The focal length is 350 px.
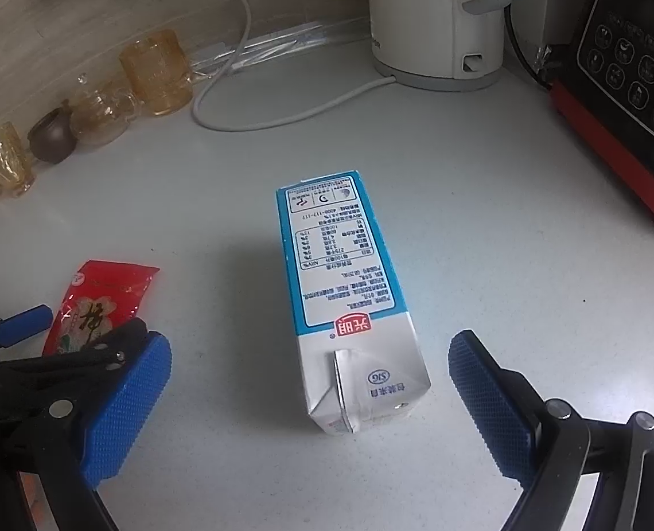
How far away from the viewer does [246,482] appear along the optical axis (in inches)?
5.85

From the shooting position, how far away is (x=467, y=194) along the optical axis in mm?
227

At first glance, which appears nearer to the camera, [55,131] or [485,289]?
[485,289]

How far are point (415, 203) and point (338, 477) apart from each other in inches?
6.80

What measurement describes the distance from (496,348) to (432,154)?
154 millimetres

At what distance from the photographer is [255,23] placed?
0.359 meters

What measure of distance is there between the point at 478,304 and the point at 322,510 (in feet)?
0.439

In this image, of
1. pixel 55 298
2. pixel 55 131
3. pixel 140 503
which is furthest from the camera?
pixel 55 131

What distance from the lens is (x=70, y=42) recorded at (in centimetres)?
28.7

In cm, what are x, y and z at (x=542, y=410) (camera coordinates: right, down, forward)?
(5.2, 3.6, 6.9)

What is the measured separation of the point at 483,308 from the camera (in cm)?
18.2

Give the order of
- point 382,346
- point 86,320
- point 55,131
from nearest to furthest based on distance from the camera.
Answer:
point 382,346 < point 86,320 < point 55,131

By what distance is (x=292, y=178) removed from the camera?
260 mm

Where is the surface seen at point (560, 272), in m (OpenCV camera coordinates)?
(0.143, 0.007, 0.183)

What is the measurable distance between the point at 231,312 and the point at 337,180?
10.2 cm

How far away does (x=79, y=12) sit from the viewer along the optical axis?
0.860ft

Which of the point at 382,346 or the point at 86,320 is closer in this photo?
the point at 382,346

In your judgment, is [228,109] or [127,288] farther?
[228,109]

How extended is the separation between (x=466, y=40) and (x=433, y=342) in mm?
256

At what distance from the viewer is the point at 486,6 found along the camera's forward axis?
7.66 inches

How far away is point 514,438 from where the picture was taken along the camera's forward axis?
69mm

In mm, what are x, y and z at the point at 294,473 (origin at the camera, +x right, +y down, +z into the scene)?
(-14, 101, 150)

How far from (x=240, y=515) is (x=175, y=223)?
0.208 m
